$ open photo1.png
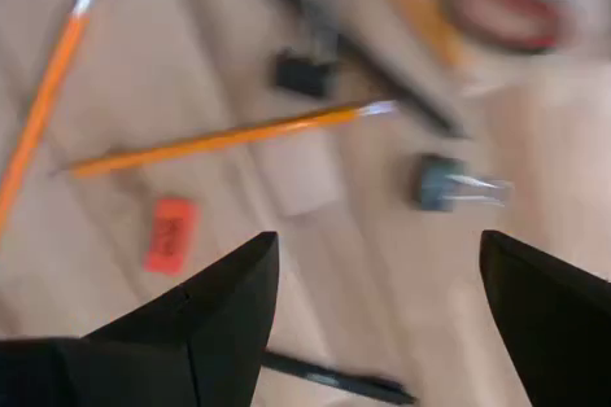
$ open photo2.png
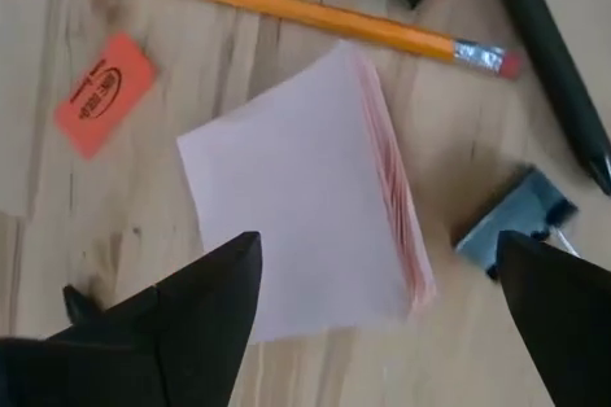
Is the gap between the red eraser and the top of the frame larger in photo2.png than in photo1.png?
no
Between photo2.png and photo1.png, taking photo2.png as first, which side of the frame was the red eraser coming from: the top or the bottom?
the top
